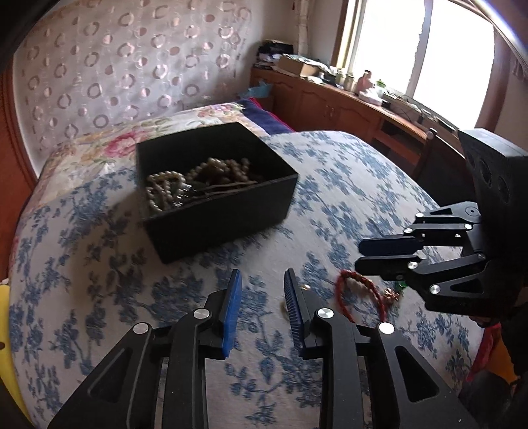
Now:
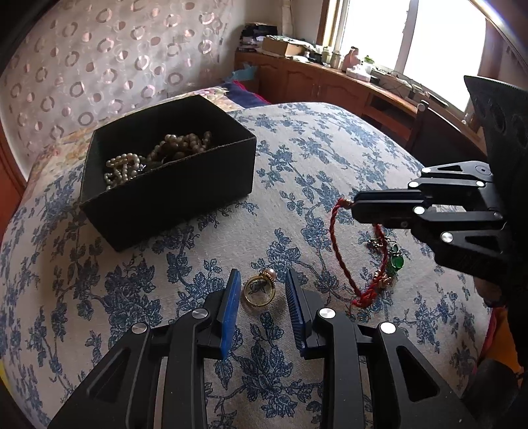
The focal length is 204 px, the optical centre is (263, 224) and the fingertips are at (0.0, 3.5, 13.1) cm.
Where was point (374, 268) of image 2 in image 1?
[384, 286]
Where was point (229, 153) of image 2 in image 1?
[277, 187]
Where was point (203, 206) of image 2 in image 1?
[246, 229]
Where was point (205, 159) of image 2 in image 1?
[256, 192]
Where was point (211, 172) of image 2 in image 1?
[260, 202]
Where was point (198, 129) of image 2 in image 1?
[235, 154]
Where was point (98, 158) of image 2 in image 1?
[141, 173]
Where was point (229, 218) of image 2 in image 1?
[268, 240]
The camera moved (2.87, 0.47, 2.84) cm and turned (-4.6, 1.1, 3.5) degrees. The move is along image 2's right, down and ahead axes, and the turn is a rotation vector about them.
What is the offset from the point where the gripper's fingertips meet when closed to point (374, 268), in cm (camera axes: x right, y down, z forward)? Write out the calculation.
In image 1: (384, 286)
Lens distortion: too large to triangulate
Estimated depth ~ 14.5 cm
Right of the camera ~ 9.0 cm
Down from the camera ~ 3.5 cm
Offset = (right, down, depth) - fingertips = (9.0, 3.5, 14.5) - (0.0, 3.5, 13.1) = (9.0, 0.0, 1.4) cm
If I closed now, would that point be between the fingertips? no
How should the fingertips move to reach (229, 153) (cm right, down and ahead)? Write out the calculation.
In image 1: (277, 187)
Lens distortion: small
Without the rotation = (277, 187) rotated by (4.6, -1.1, -3.5) degrees = (270, 169)
Parallax in x = 270 - 229 = 41 px
Pixels from centre = 270 - 263 = 7 px
Depth = (focal length * move right - pixels from centre * move ahead) / parallax = (204 * 2.87 - 7 * 2.84) / 41 = (585.48 - 19.88) / 41 = 565.6 / 41 = 13.8 cm
Right of the camera ~ -2.4 cm
Down from the camera ~ -5.1 cm
Offset = (right, down, depth) - fingertips = (-2.4, -5.1, 13.8) - (0.0, 3.5, 13.1) = (-2.4, -8.6, 0.7) cm
If I closed now, would that point be between the fingertips? no
